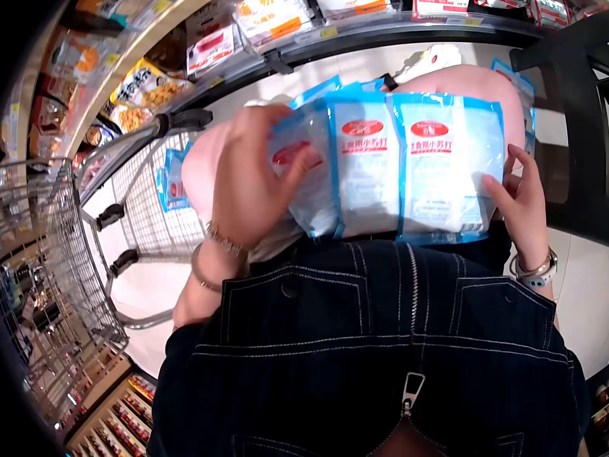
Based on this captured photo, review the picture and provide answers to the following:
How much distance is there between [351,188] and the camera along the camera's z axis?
10.24 inches

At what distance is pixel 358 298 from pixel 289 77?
1.703ft

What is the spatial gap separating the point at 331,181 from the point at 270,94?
0.37m

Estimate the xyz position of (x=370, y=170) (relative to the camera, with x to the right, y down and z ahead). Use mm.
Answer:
(73, -65, 251)

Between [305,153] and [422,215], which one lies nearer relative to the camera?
[305,153]

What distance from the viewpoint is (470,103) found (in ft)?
0.59

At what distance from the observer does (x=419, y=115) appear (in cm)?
20.4

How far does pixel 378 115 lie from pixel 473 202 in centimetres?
15.2

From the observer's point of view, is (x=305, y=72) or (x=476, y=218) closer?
(x=476, y=218)

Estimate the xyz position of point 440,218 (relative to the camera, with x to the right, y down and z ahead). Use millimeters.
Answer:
(160, -12, 244)

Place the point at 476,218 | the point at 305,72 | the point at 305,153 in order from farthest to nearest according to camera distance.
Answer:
the point at 305,72 → the point at 476,218 → the point at 305,153

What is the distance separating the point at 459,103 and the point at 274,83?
0.44 m

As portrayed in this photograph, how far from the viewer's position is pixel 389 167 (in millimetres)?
248

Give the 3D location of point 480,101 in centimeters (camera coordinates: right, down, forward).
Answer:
(18.9, -14.4, 17.7)

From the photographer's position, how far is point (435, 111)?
0.647ft

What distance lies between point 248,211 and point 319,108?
0.439 ft

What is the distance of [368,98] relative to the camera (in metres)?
0.22

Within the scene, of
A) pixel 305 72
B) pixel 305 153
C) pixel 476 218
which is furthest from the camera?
pixel 305 72

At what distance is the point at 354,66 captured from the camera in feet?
1.39

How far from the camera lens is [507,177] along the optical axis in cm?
20.1

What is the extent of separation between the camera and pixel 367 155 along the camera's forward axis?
244 mm

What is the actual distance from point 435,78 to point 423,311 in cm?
29.0
